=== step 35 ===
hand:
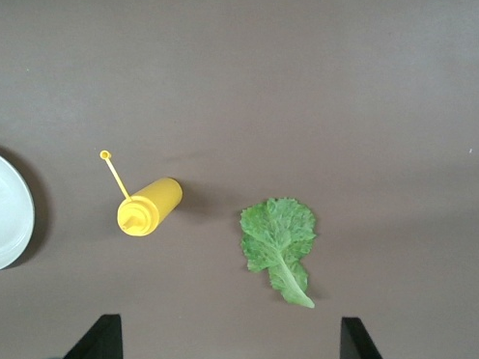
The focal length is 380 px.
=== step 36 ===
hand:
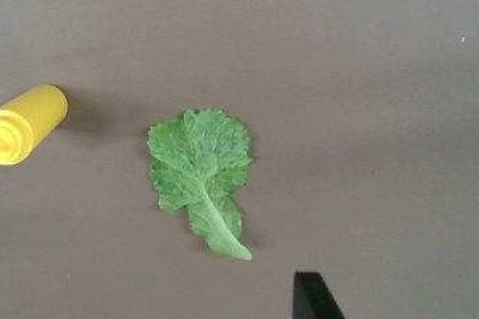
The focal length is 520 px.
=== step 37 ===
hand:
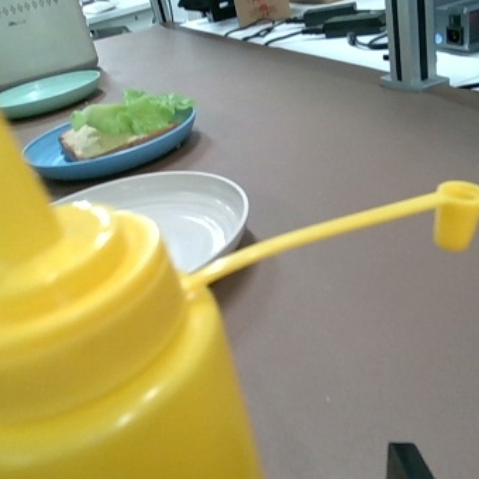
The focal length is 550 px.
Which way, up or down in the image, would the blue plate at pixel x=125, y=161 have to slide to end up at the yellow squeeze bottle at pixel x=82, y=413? Down.
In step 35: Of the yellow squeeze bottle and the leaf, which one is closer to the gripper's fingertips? The yellow squeeze bottle.
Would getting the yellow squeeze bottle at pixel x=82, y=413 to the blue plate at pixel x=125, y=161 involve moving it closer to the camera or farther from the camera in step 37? Farther.
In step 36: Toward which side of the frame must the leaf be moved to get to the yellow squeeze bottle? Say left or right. Left.
